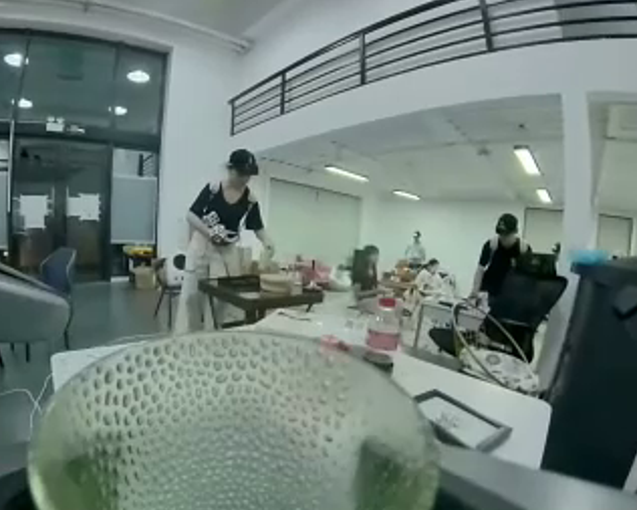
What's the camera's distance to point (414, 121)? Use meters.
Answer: Depth: 3.589 meters.
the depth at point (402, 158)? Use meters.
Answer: I'd say 5.179 meters.
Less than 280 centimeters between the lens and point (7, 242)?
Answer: Nope.
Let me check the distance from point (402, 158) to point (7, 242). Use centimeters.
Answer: Just about 711.3 centimeters.
